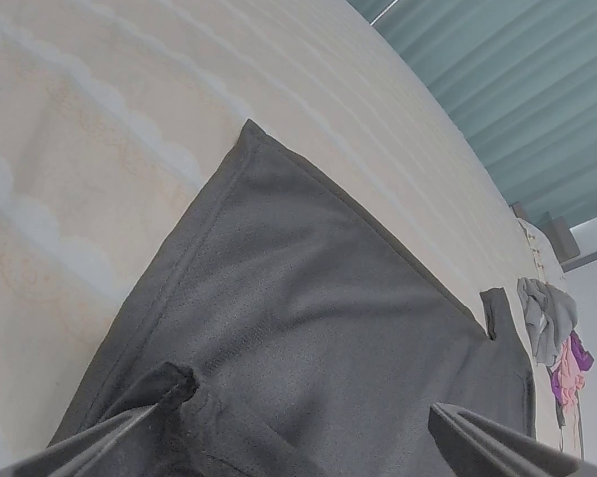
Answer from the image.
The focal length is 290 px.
The depth of the spot at pixel [74, 445] is 0.051 m.
The depth of the spot at pixel [362, 140] is 0.327 m.
The depth of the spot at pixel [273, 272] is 0.156 m.
The depth of the spot at pixel [410, 291] is 0.241 m.
